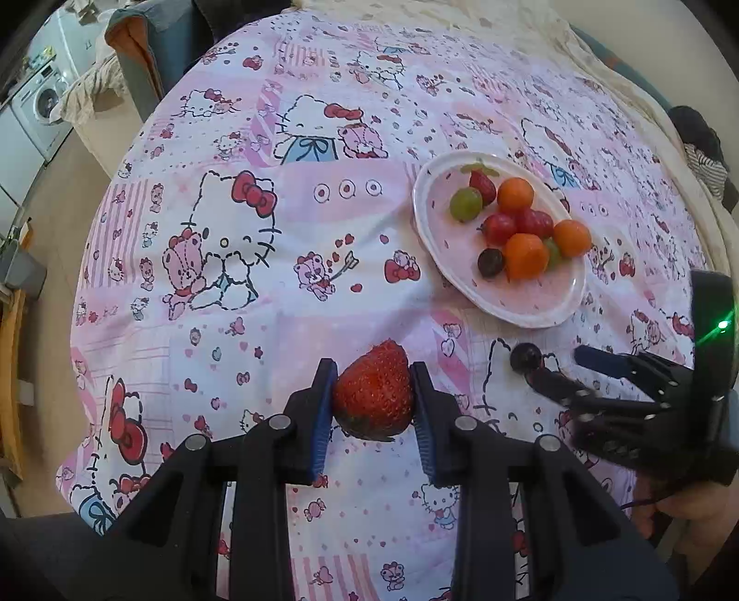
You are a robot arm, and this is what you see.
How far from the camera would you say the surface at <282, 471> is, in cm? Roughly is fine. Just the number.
6
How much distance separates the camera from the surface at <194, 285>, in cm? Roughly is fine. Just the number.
19
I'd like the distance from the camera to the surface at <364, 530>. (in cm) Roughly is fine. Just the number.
13
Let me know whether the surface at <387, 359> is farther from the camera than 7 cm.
yes
